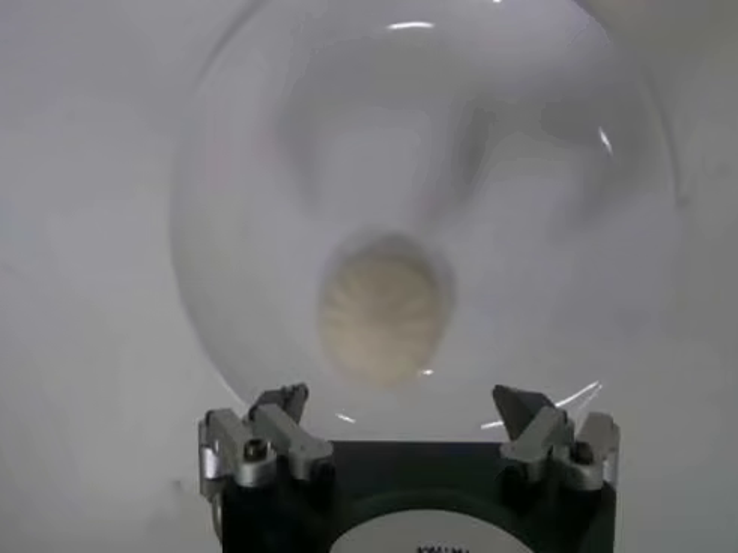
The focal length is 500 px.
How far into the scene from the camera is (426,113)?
320 mm

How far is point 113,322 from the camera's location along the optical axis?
338 mm

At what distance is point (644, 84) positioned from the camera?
0.321 meters

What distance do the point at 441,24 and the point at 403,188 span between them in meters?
0.102

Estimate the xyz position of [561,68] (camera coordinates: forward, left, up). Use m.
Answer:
(0.310, -0.121, 0.130)

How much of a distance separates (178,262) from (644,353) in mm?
321

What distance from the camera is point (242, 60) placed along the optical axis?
0.980 feet

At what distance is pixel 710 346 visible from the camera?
1.122 feet

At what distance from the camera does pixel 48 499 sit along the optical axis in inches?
13.86

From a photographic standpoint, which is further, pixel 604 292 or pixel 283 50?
pixel 604 292

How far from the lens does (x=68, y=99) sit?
32.2 cm

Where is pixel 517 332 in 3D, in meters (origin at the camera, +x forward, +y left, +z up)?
(0.339, -0.102, -0.039)

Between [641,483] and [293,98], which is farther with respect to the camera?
[641,483]

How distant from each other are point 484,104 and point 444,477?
247mm

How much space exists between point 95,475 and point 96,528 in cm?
4.0

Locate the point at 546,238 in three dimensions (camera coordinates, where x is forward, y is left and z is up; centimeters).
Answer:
(33.1, -11.9, 2.6)

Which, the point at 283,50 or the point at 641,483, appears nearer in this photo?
the point at 283,50

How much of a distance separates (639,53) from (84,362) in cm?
42.2

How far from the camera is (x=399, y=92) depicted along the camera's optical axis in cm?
31.7

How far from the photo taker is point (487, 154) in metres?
0.324

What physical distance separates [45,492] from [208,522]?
4.55 inches
